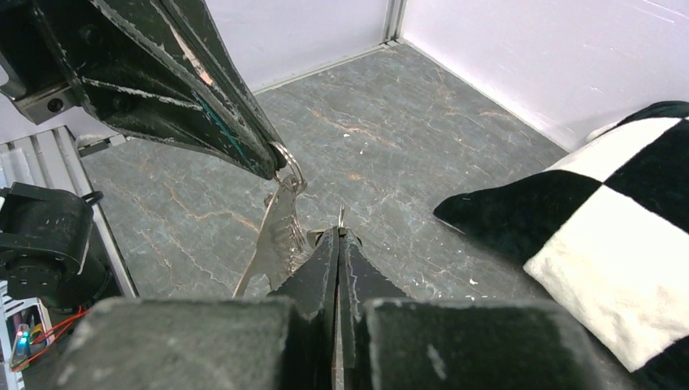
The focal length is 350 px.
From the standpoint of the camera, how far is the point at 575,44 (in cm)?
58.4

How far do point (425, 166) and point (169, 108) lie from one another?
0.49 metres

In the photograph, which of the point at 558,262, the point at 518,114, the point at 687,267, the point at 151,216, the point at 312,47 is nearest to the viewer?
the point at 687,267

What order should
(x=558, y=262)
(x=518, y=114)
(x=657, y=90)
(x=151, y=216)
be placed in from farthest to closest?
(x=518, y=114), (x=657, y=90), (x=151, y=216), (x=558, y=262)

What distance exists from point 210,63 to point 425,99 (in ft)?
2.06

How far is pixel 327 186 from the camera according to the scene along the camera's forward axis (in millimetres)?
539

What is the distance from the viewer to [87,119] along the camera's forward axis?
582 millimetres

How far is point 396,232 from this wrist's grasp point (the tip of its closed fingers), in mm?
358

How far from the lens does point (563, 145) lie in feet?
2.12

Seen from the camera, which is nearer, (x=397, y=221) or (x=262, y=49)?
(x=397, y=221)

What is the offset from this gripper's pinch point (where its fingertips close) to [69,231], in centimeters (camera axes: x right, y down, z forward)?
(-24.9, 1.5, 16.9)

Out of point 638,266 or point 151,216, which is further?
point 151,216

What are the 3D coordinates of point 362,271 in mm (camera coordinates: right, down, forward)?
(5, 21, 96)

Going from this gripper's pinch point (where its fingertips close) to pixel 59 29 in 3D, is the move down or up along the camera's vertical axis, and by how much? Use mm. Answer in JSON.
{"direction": "up", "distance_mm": 74}

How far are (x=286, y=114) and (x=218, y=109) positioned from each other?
52.5cm

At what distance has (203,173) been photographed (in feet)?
1.76

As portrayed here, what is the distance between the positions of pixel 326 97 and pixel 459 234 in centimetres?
36.0

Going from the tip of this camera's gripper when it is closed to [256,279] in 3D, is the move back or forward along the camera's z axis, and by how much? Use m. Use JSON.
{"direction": "forward", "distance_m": 0.288}

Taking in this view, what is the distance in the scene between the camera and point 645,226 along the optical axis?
35.1cm

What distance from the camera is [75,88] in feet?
0.46

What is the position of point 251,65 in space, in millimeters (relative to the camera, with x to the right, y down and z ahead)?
(-185, -265, 710)

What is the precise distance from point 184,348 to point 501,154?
2.168 feet

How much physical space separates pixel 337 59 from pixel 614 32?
1.665 feet

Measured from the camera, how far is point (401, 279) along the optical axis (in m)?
0.45

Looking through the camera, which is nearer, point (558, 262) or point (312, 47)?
point (558, 262)

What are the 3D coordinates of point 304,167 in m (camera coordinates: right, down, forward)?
(-0.061, -0.045, 0.558)

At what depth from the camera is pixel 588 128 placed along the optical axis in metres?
0.62
